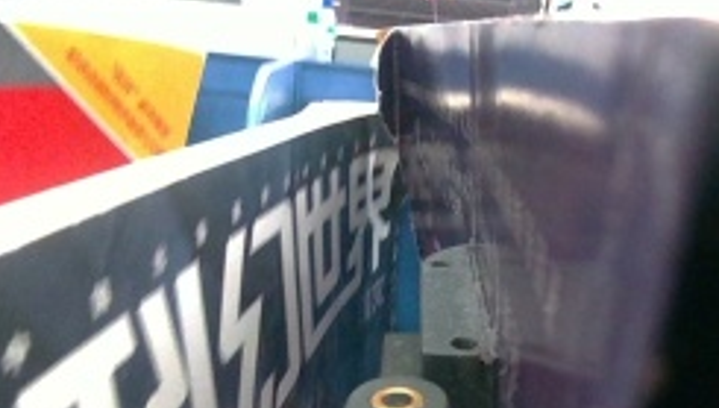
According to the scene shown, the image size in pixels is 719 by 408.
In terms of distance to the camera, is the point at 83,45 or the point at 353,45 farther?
the point at 353,45

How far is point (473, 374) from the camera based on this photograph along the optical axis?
8.4cm

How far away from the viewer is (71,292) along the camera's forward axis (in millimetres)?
68

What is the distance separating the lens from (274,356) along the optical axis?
13.0 cm

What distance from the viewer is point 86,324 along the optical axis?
7.1 cm

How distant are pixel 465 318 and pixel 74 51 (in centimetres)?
13.0

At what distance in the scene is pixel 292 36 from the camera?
138.1 cm

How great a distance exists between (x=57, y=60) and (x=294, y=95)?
69 millimetres

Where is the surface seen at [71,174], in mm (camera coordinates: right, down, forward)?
(-76, -7, 181)

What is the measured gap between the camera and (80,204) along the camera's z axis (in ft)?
0.212

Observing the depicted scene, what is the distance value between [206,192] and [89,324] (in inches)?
1.07

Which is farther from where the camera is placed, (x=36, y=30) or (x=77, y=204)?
(x=36, y=30)

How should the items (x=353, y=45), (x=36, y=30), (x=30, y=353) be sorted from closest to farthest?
1. (x=30, y=353)
2. (x=36, y=30)
3. (x=353, y=45)

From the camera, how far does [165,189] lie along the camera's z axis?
0.246 ft

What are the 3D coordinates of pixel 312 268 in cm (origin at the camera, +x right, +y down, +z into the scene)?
(-1.0, 1.5, 15.1)

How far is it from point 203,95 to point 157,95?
30 mm

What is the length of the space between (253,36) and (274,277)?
1301 millimetres

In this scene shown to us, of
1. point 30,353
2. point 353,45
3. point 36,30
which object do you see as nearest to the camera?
point 30,353

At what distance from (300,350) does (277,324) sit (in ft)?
0.056

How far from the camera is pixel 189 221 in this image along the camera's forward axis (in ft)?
0.293

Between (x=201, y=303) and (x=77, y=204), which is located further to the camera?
(x=201, y=303)

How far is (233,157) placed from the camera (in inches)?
4.25

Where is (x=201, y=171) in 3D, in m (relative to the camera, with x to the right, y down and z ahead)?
(-0.021, -0.004, 0.089)
